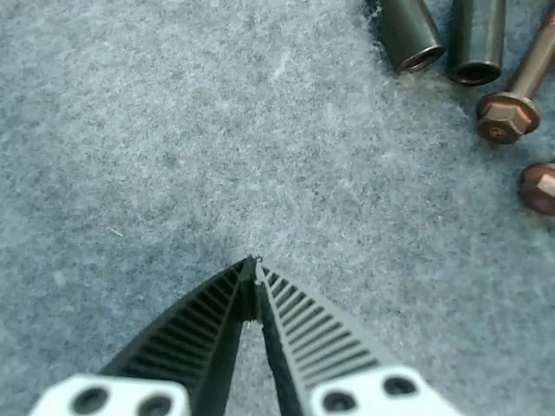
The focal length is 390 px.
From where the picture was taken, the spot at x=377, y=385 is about 0.07 metres away.
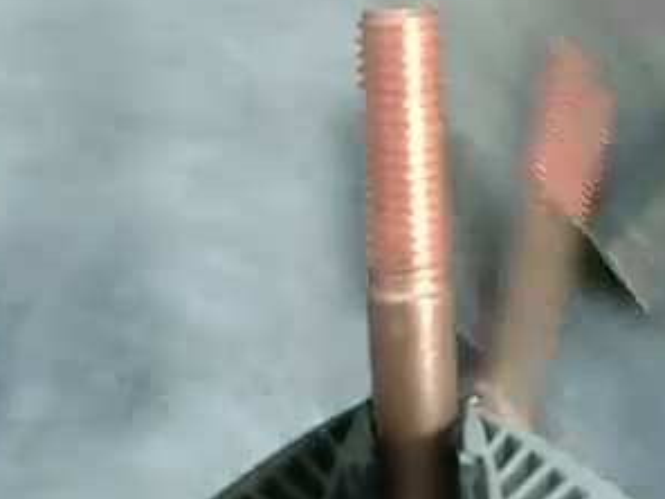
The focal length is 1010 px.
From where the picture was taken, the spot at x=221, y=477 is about 0.19 metres away.
